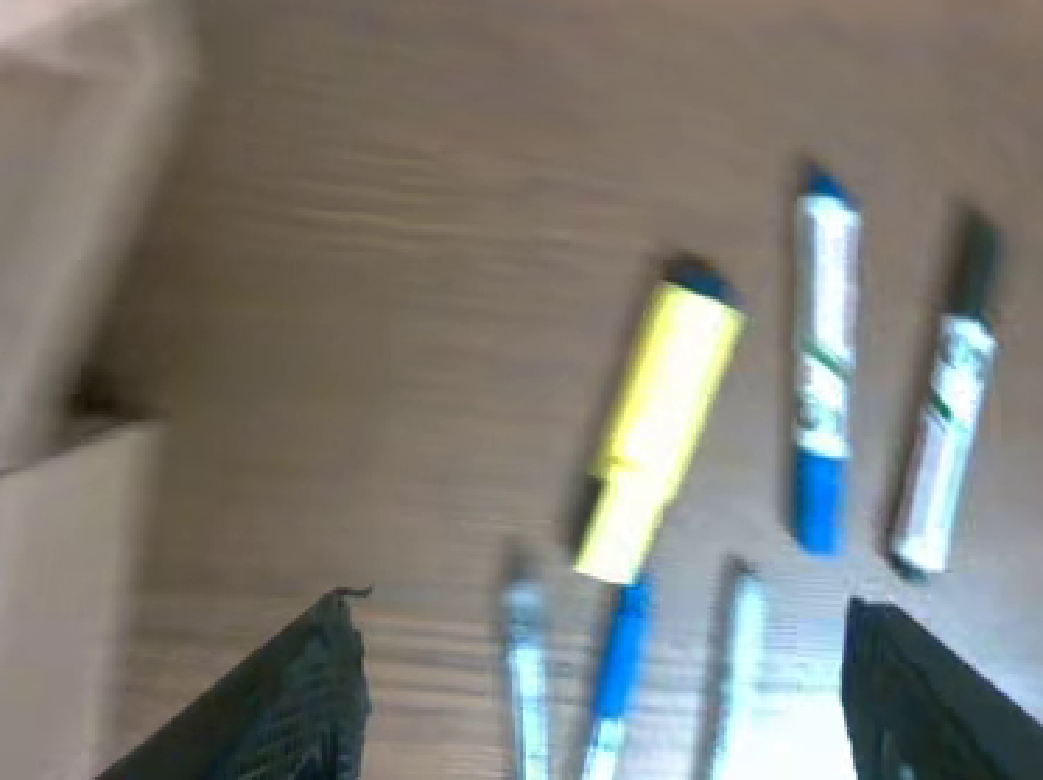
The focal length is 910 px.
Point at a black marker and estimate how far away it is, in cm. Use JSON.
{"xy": [949, 395], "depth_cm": 34.3}
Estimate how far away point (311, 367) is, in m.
0.33
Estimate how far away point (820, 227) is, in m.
0.33
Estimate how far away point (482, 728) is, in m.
0.34
